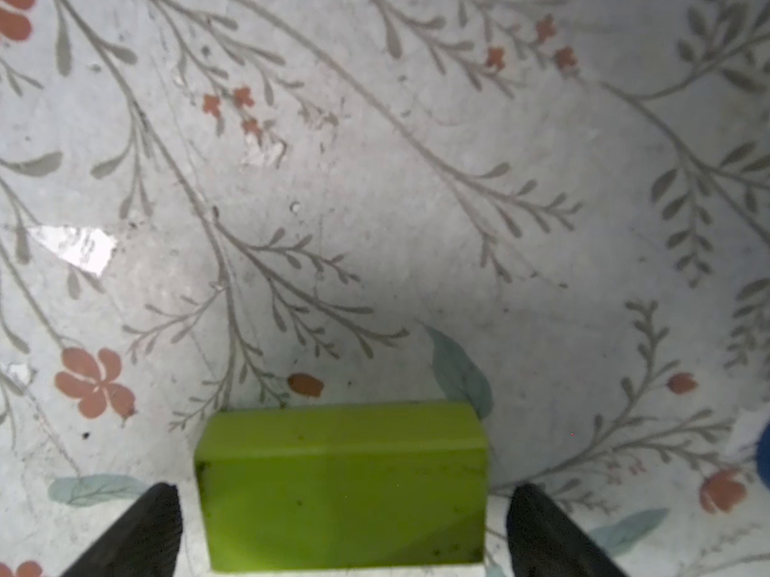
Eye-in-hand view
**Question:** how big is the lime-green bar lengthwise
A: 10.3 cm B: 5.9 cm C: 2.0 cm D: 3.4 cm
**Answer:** B

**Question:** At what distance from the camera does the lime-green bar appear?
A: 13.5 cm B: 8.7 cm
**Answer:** B

